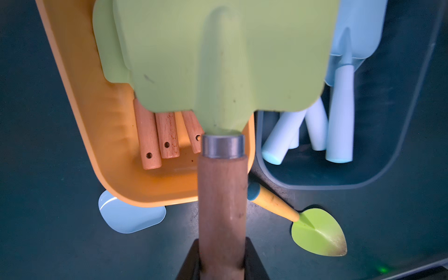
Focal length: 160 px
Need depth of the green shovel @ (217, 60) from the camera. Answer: About 0.058 meters.
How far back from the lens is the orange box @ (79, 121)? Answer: About 0.144 meters.
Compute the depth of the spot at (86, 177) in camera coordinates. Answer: About 0.228 meters.
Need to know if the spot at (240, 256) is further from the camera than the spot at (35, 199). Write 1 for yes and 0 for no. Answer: 0
